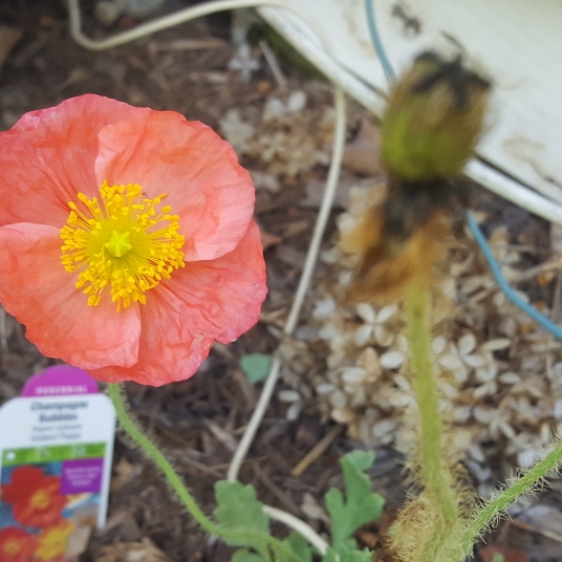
Question: What length does the poppy petal at (196, 314) have (cm)? Roughly is fine.
Answer: 6 cm.

